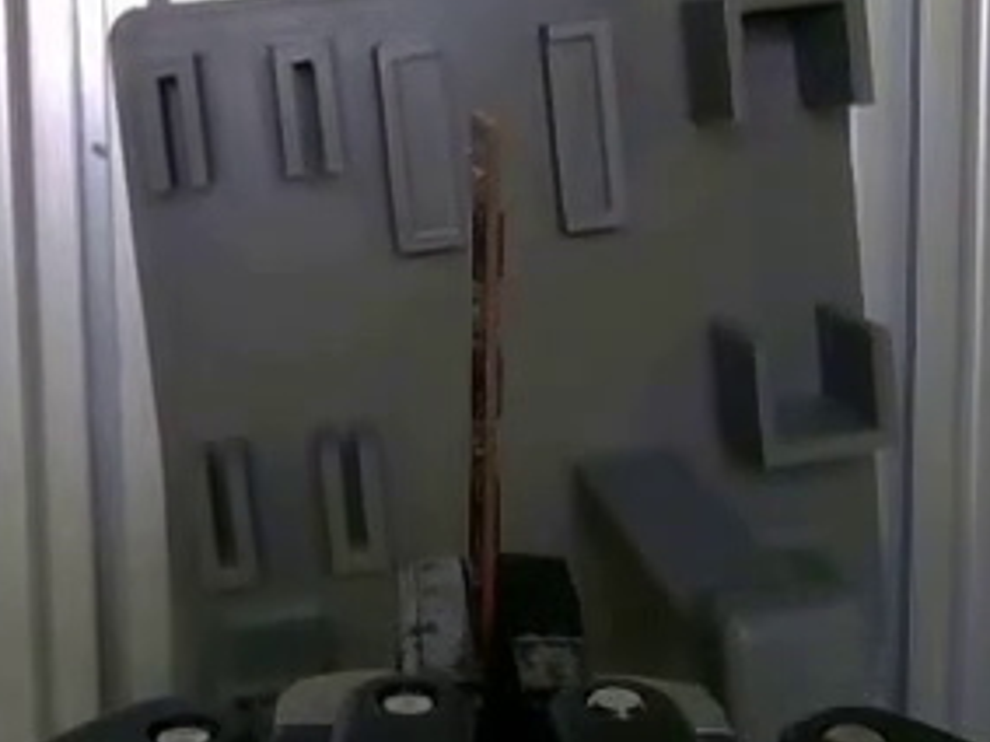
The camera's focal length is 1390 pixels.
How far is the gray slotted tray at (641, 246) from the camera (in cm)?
37.9
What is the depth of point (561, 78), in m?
0.38
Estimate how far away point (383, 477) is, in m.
0.40
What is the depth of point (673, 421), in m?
0.40
